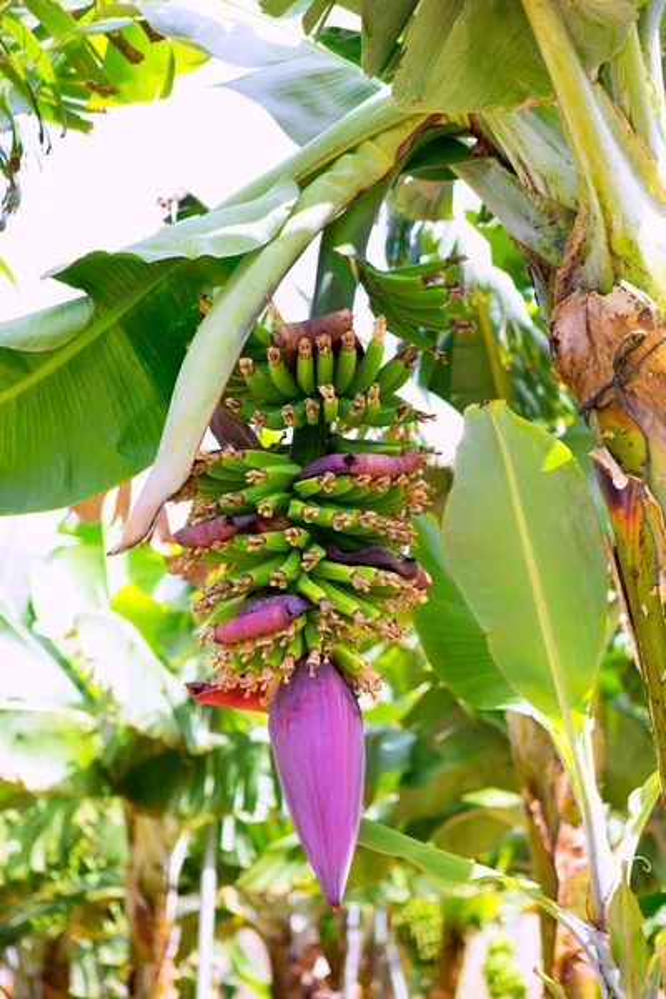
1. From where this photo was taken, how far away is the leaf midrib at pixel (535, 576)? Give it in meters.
2.051 m.
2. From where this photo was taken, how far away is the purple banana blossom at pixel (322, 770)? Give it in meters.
1.528 m.
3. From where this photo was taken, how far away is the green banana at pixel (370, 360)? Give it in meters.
1.820 m.
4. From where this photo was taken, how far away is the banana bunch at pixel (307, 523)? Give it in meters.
1.682 m.
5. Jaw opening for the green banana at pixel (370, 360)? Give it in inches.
That'd be about 0.8 in.
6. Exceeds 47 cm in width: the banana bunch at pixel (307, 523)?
no
